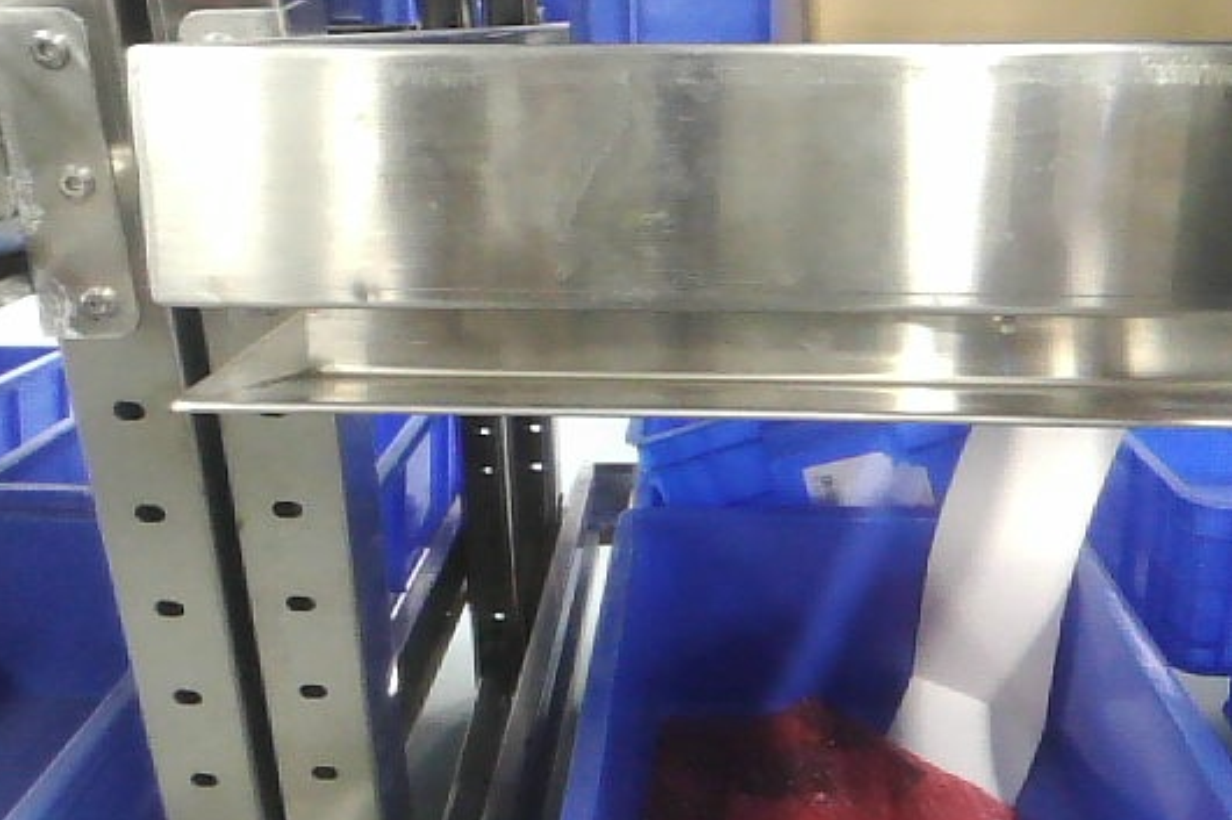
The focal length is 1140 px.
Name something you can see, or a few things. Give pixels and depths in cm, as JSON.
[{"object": "perforated steel shelf upright", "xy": [231, 579], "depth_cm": 51.0}, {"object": "steel mounting bracket", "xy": [52, 114], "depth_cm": 42.4}]
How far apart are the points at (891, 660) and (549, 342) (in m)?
0.678
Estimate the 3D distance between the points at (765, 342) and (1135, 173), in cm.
10.9
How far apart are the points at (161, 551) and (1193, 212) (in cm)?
42.3
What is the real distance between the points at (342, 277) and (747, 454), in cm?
67.2
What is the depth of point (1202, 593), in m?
0.976
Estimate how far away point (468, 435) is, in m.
1.251
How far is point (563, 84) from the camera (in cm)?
29.2
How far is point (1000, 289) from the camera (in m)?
0.298
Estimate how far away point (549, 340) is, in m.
0.342
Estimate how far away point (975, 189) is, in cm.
29.2
